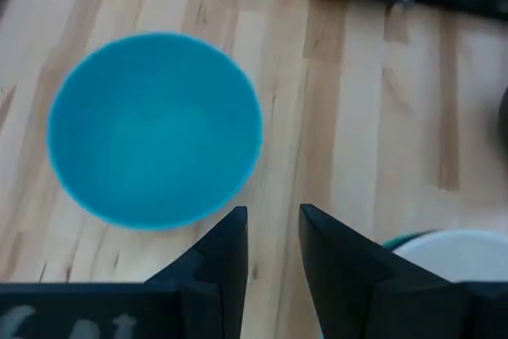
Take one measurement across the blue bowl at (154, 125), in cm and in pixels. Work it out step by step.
True size ≈ 14.8 cm
Opposite edges: (49, 149), (259, 114)
Apparent size = √((259 - 49)² + (149 - 114)²) = 213 px
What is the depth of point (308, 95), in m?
0.328
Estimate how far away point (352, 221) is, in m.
0.297
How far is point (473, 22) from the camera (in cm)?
37.2
